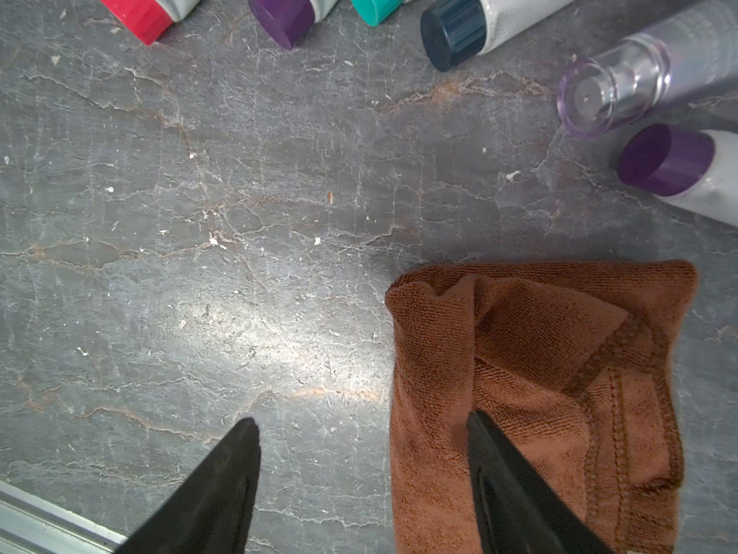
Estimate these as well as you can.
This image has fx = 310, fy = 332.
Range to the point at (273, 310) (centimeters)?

19

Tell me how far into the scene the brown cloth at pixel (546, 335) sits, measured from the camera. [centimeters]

14

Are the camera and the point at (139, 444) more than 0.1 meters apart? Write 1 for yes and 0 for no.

1

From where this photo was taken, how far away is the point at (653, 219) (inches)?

7

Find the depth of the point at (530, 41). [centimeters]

16

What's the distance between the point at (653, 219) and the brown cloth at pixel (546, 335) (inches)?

4

